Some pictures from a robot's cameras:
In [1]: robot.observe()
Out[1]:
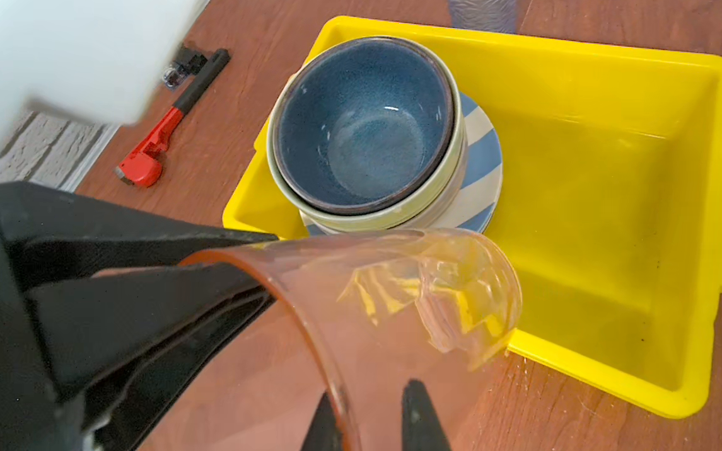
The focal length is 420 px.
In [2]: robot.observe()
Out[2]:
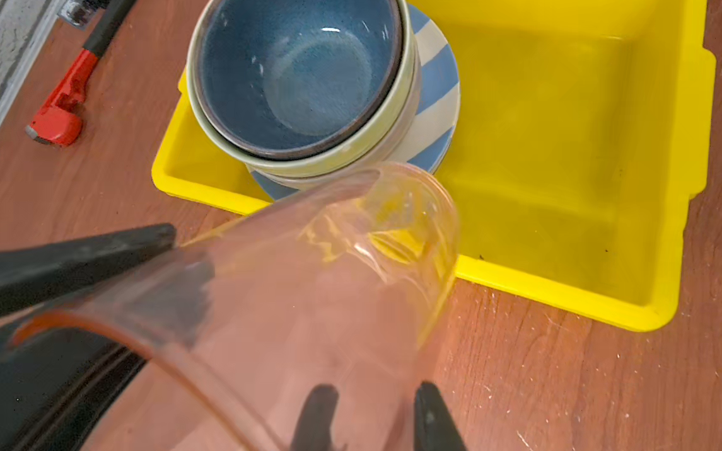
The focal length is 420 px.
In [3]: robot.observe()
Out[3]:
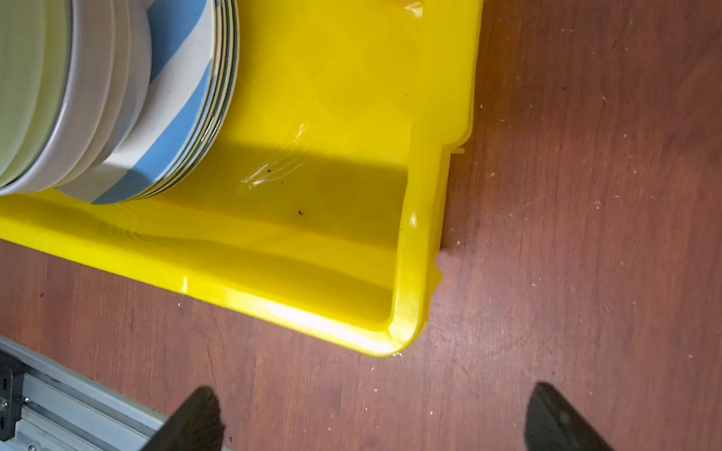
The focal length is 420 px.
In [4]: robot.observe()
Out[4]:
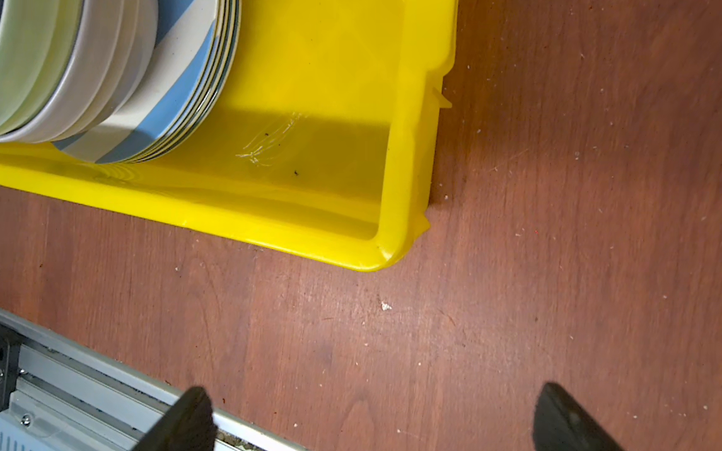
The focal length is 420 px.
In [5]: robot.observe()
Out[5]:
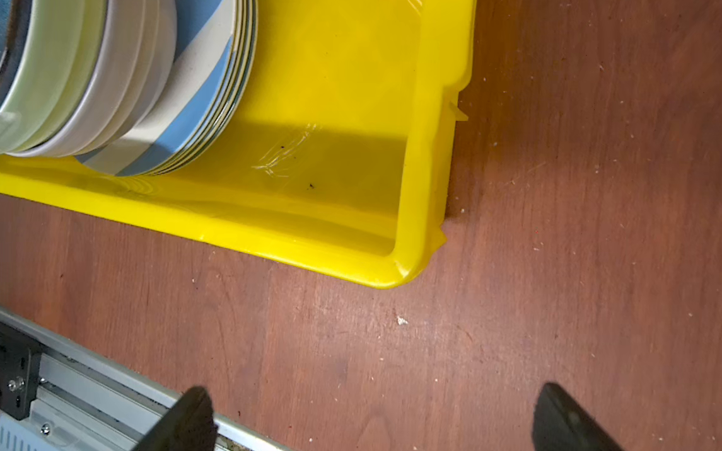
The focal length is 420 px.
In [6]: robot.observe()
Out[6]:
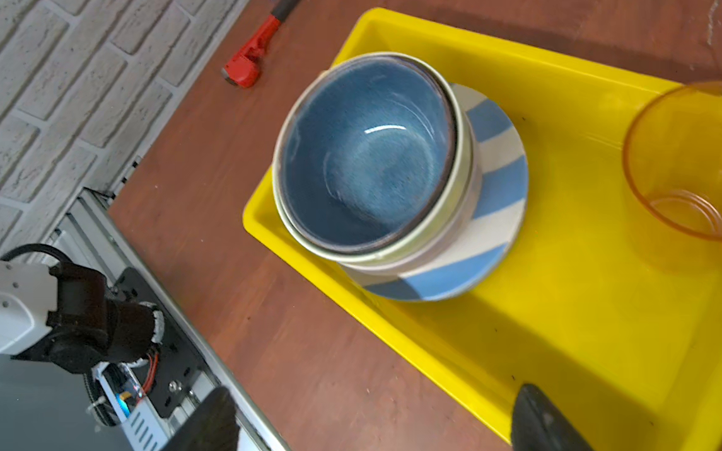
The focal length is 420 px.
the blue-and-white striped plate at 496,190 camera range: 0.362 metres
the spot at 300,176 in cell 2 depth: 0.271 metres
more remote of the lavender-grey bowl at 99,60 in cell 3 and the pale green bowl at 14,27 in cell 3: The lavender-grey bowl
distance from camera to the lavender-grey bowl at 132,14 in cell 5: 0.218 metres
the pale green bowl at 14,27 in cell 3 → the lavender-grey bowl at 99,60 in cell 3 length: 0.038 metres
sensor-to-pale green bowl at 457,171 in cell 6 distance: 0.275 metres
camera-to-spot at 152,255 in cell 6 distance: 0.613 metres
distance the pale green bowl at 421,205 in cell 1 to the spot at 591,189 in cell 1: 0.197 metres
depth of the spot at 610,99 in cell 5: 0.217 metres
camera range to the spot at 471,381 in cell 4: 0.265 metres
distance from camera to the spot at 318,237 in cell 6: 0.307 metres
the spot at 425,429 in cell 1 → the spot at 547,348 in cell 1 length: 0.222 metres
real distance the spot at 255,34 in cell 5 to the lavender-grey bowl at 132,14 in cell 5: 0.076 metres
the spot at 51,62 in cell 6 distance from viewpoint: 0.609 metres
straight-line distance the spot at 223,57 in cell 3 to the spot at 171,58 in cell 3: 0.037 metres
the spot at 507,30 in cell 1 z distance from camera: 0.450 metres
